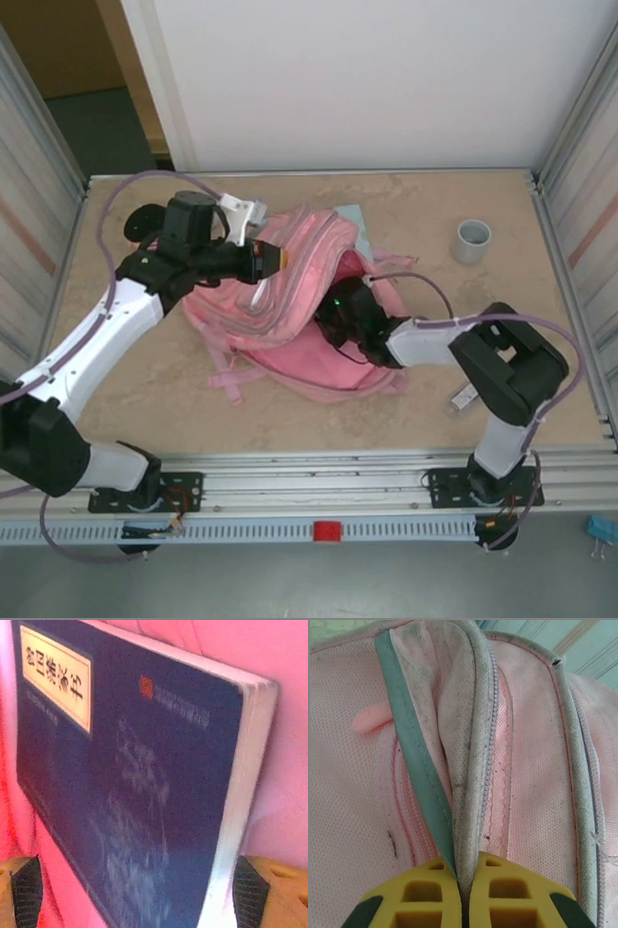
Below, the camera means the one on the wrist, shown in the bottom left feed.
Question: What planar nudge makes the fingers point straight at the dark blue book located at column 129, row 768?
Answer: left 4 mm, up 22 mm

